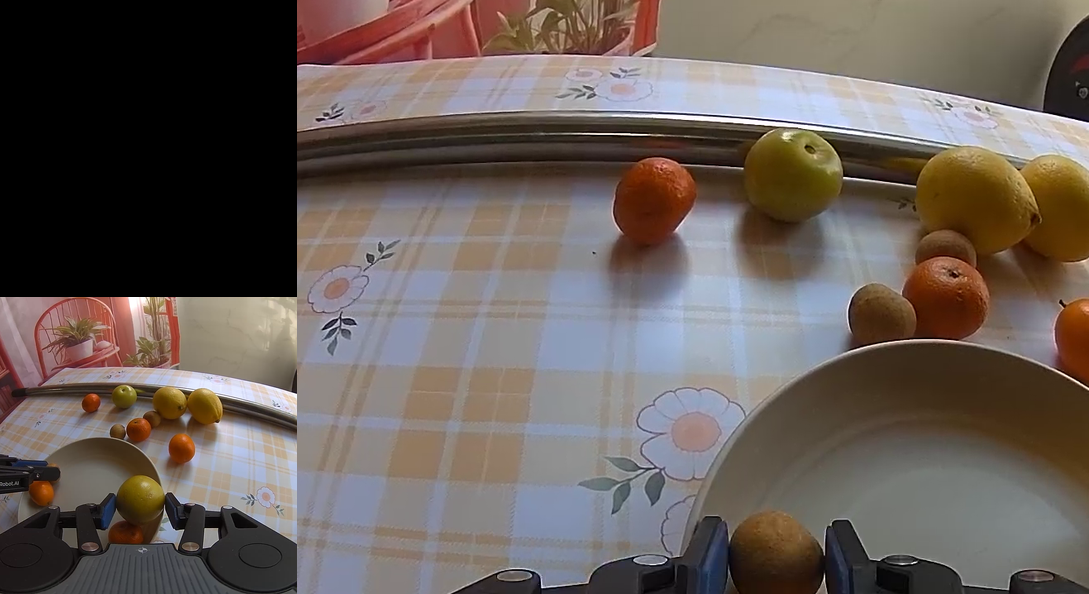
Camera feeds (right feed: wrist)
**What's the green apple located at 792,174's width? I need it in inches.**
~2 inches

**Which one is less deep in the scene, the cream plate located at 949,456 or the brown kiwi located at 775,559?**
The brown kiwi

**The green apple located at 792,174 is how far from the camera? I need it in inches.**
~11 inches

